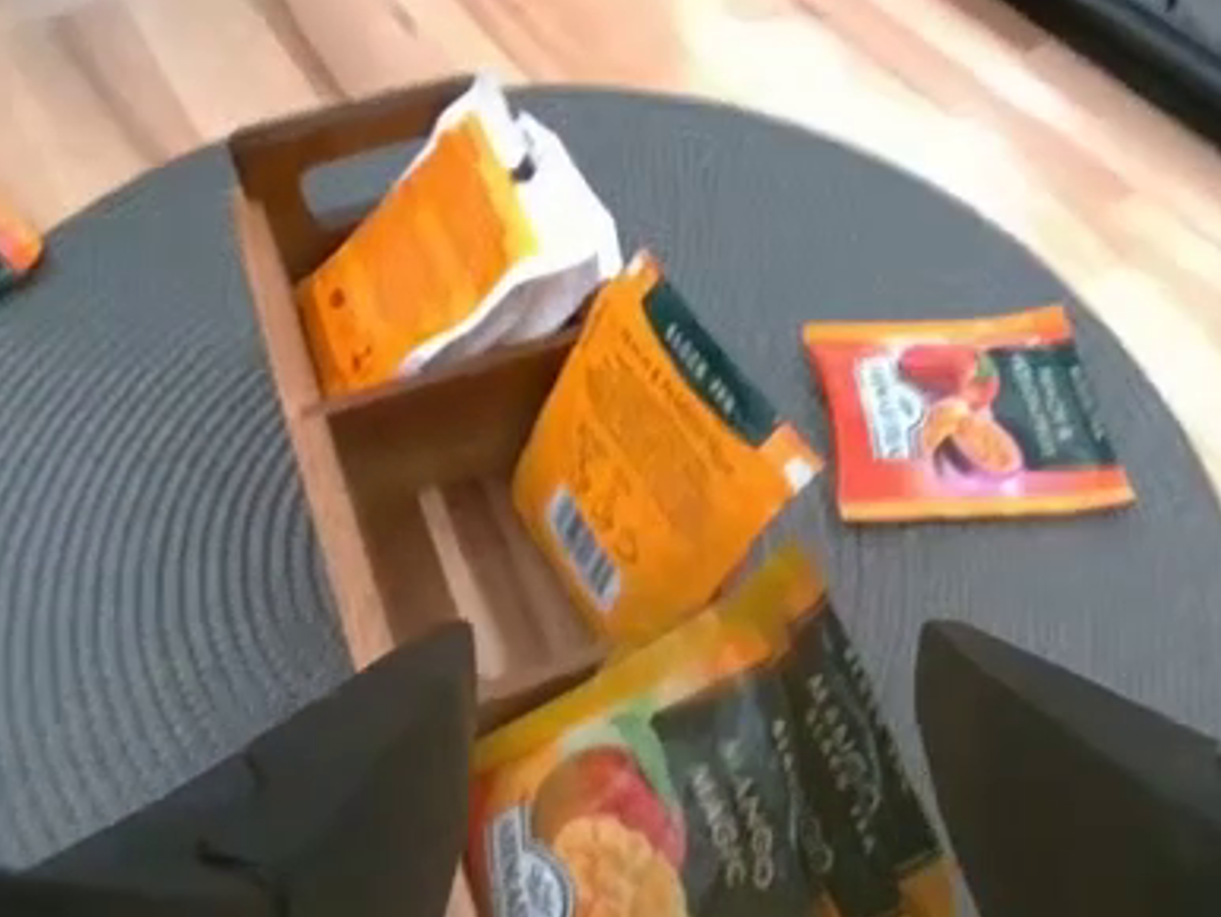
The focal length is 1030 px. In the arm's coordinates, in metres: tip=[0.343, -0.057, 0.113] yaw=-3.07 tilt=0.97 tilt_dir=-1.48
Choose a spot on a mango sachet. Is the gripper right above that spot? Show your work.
Mango sachet: at (700, 801)
Spot straight below the gripper: (694, 835)
Error right in the image ≈ 0.001 m
Error up in the image ≈ 0.005 m
Image right, in the arm's axes = (cos(yaw), sin(yaw)) = (cos(-3.07), sin(-3.07)) = (-0.997, -0.072)
Image up, in the arm's axes = (-sin(yaw), cos(yaw)) = (0.072, -0.997)
Move = error right × image right + error up × image up = 0.001 × (-0.997, -0.072) + 0.005 × (0.072, -0.997) = (-0.001, -0.005) m
Target = tip + move = (0.343, -0.057) + (-0.001, -0.005) = (0.342, -0.062) m
Length of the move = √((-0.001)² + (-0.005)²) = 0.005 m
Lined up (within 0.02 m)? 0.005 < 0.02, so yes
